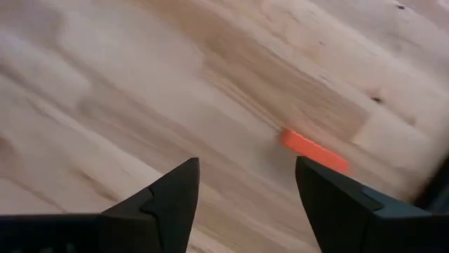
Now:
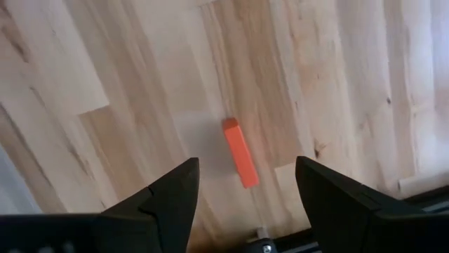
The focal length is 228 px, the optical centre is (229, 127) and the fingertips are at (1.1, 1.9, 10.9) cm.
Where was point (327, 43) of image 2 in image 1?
[307, 15]
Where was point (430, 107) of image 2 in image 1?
out of view
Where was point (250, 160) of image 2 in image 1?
[324, 150]
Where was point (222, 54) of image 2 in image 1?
[238, 91]
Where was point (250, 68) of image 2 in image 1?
[265, 83]
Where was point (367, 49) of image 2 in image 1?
out of view
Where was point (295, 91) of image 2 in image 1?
[312, 69]
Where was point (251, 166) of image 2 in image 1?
[329, 153]
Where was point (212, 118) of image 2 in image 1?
[265, 140]
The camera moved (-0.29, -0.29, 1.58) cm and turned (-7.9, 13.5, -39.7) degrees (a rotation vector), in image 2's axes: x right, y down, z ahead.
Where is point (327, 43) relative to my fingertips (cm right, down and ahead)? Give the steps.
In image 1: (307, 15)
Lens distortion: small
Without the rotation = (307, 15) rotated by (7.9, -13.5, 39.7) degrees = (318, 46)
Parallax in x = 318 - 327 = -9 px, too small to triangulate
Depth by eye: about 21.3 cm
Right of the camera: about 9.3 cm
Down from the camera: about -7.9 cm
From the fingertips = (right, down, depth) - fingertips = (9.3, -7.9, 21.3) - (1.1, 1.9, 10.9) = (8.2, -9.8, 10.4) cm
Between the fingers? no
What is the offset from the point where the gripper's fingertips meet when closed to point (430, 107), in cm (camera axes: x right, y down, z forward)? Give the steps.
In image 1: out of view, so can't triangulate
Depth by eye: about 23.8 cm
Right of the camera: about 21.3 cm
Down from the camera: about -2.1 cm
From the fingertips = (right, down, depth) - fingertips = (21.3, -2.1, 23.8) - (1.1, 1.9, 10.9) = (20.2, -4.0, 12.9) cm
Between the fingers? no
